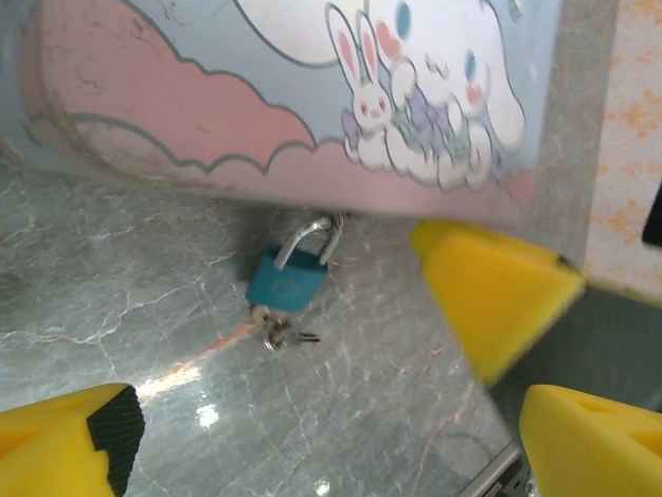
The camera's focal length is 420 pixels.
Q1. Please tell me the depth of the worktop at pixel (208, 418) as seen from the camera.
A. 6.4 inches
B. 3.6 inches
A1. A.

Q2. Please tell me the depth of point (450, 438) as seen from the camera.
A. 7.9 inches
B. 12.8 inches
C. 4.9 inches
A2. B.

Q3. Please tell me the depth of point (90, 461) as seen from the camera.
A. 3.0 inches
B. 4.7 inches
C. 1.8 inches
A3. A.

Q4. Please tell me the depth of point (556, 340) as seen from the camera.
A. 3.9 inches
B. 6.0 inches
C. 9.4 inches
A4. A.

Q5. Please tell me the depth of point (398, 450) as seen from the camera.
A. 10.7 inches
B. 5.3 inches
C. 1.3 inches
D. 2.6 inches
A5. A.

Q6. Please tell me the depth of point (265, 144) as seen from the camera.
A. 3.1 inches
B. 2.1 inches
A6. A.

